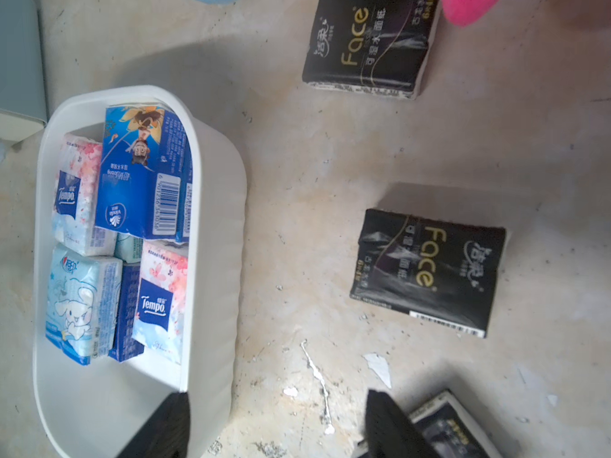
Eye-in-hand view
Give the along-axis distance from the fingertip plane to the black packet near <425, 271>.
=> Roughly 6 centimeters ahead of the tips.
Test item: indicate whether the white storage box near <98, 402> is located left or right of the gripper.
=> Going by the photo, left.
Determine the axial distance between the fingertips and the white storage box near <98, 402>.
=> About 11 centimeters along the axis.
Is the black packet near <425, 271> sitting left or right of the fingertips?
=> That's right.
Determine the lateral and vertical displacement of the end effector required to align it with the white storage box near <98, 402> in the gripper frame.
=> Shift 14 centimeters left and 14 centimeters down.
